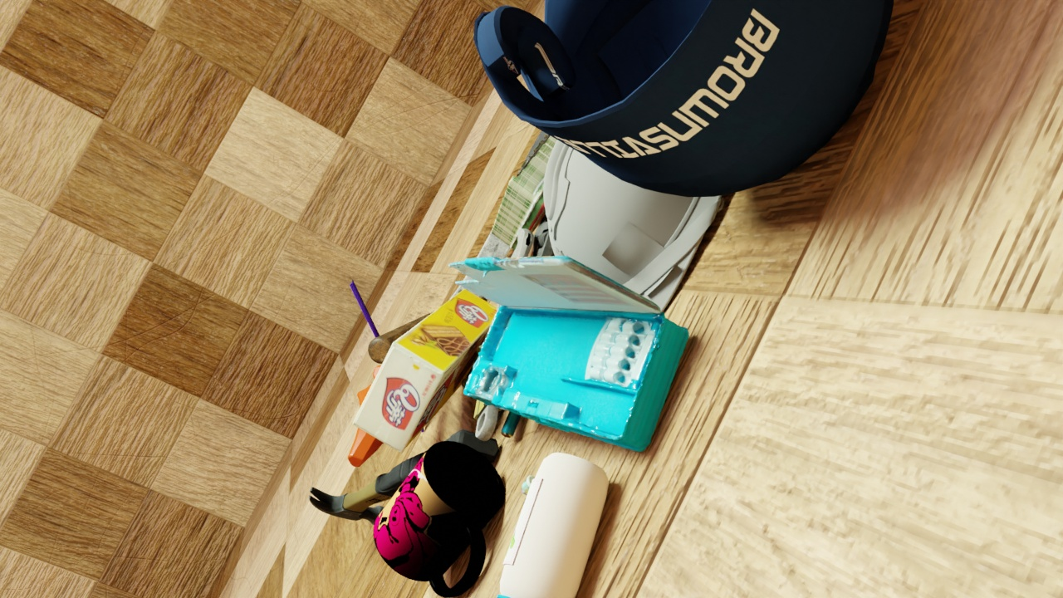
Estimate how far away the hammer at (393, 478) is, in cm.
85.1
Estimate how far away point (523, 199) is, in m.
0.89
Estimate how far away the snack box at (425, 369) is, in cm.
86.6
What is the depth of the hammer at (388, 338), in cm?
97.6
